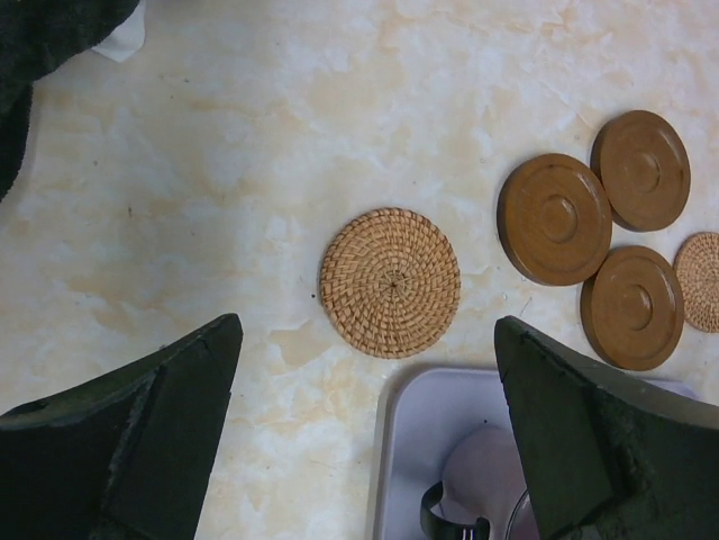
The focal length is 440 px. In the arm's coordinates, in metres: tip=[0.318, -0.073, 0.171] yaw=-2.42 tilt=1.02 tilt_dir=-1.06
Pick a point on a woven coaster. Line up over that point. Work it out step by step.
Woven coaster: pixel (390, 269)
Spot straight below the gripper: (299, 324)
Gap right in the image ~ 0.063 m
Gap up in the image ~ 0.038 m
Image right, in the arm's axes = (cos(yaw), sin(yaw)) = (cos(-2.42), sin(-2.42)) = (-0.751, -0.661)
Image up, in the arm's axes = (-sin(yaw), cos(yaw)) = (0.661, -0.751)
Move = gap right * image right + gap up * image up = 0.063 * (-0.751, -0.661) + 0.038 * (0.661, -0.751) = (-0.022, -0.070) m
Target = tip + move = (0.318, -0.073) + (-0.022, -0.070) = (0.296, -0.143) m
Length of the move = sqrt((-0.022)**2 + (-0.070)**2) = 0.073 m
Lined up already (within 0.02 m)? 0.073 >= 0.02, so no
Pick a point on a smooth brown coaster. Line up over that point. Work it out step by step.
Smooth brown coaster: pixel (640, 160)
Spot straight below the gripper: (299, 324)
Gap right in the image ~ 0.304 m
Gap up in the image ~ 0.144 m
Image right, in the arm's axes = (cos(yaw), sin(yaw)) = (cos(-2.42), sin(-2.42)) = (-0.751, -0.661)
Image up, in the arm's axes = (-sin(yaw), cos(yaw)) = (0.661, -0.751)
Move = gap right * image right + gap up * image up = 0.304 * (-0.751, -0.661) + 0.144 * (0.661, -0.751) = (-0.133, -0.309) m
Target = tip + move = (0.318, -0.073) + (-0.133, -0.309) = (0.185, -0.382) m
Length of the move = sqrt((-0.133)**2 + (-0.309)**2) = 0.336 m
Lined up already (within 0.02 m)? 0.336 >= 0.02, so no
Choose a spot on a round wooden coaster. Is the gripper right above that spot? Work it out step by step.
Round wooden coaster: pixel (553, 208)
Spot straight below the gripper: (299, 324)
Gap right in the image ~ 0.205 m
Gap up in the image ~ 0.092 m
Image right, in the arm's axes = (cos(yaw), sin(yaw)) = (cos(-2.42), sin(-2.42)) = (-0.751, -0.661)
Image up, in the arm's axes = (-sin(yaw), cos(yaw)) = (0.661, -0.751)
Move = gap right * image right + gap up * image up = 0.205 * (-0.751, -0.661) + 0.092 * (0.661, -0.751) = (-0.093, -0.205) m
Target = tip + move = (0.318, -0.073) + (-0.093, -0.205) = (0.225, -0.278) m
Length of the move = sqrt((-0.093)**2 + (-0.205)**2) = 0.225 m
Lined up (within 0.02 m)? 0.225 >= 0.02, so no
